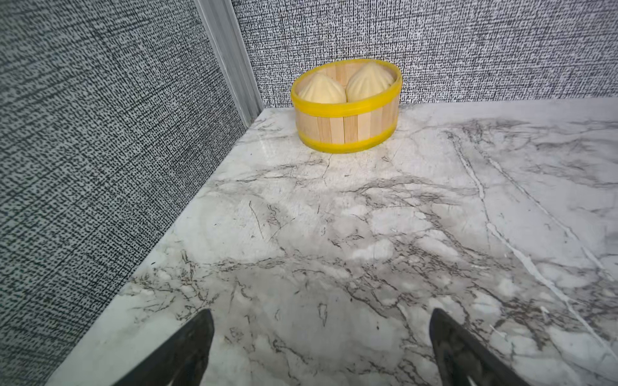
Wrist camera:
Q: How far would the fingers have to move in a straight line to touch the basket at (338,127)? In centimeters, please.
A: about 22.3 cm
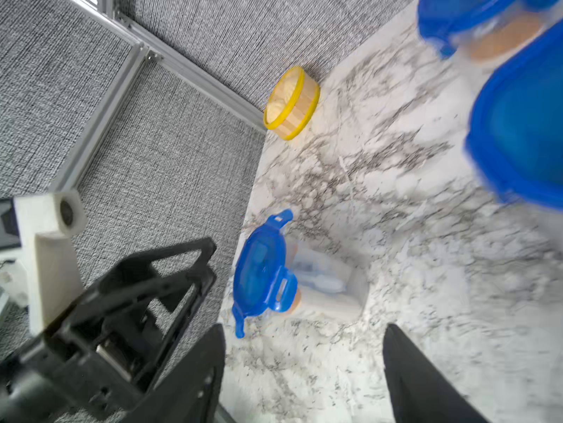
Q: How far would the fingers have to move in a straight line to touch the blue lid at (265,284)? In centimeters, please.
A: about 11.8 cm
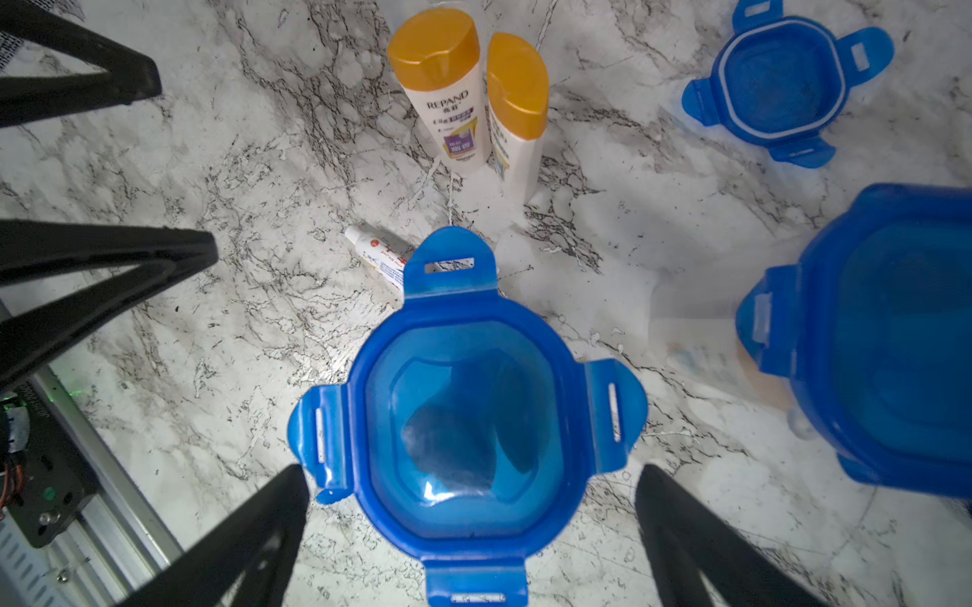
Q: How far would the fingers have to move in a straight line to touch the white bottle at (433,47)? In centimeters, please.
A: about 16.8 cm
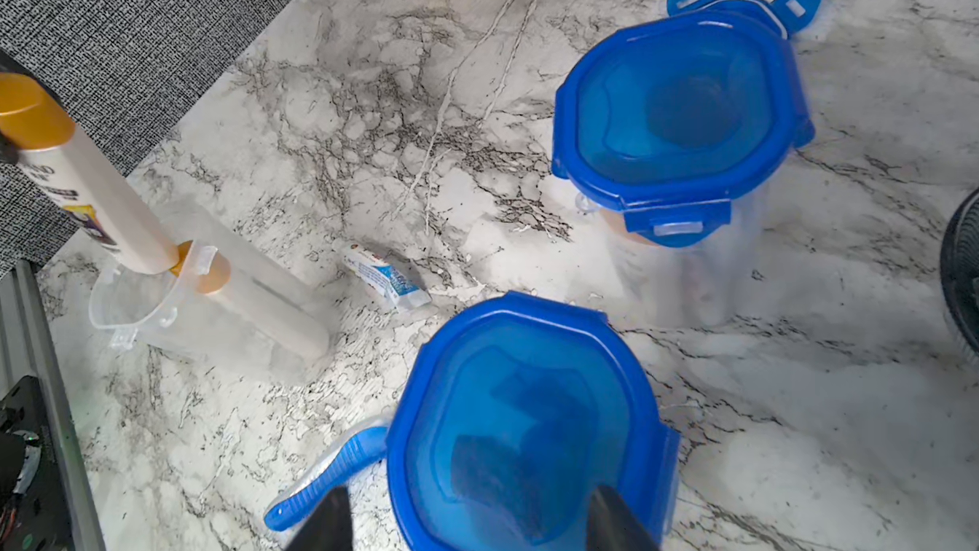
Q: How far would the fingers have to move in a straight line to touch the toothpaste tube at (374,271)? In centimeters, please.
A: about 29.5 cm
